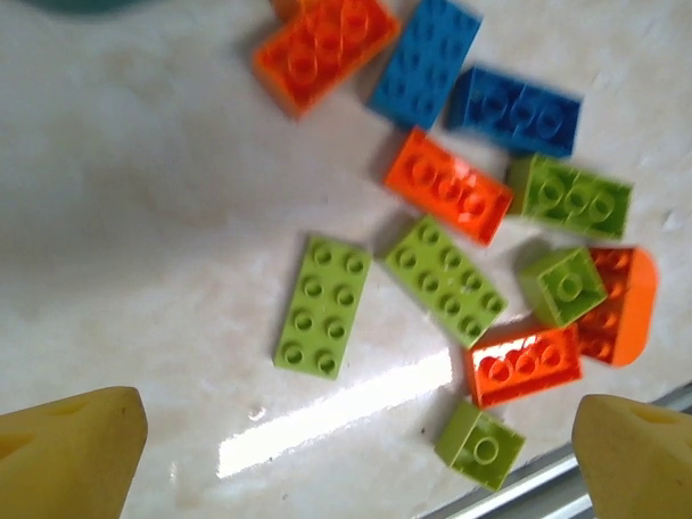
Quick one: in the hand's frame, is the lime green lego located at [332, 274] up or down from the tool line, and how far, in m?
For the arm to point straight at the lime green lego located at [332, 274], its up/down shift in the tool frame is 0.032 m down.
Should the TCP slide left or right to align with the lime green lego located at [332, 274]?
The answer is left.
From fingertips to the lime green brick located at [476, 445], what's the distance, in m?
Looks like 0.153 m.
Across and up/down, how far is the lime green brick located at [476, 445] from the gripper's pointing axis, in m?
The gripper should go 0.058 m to the right and 0.112 m down.
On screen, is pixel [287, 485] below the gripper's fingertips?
Yes.
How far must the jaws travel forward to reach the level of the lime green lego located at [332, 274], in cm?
11.6 cm in the pointing direction.
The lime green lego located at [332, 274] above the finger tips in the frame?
Yes.
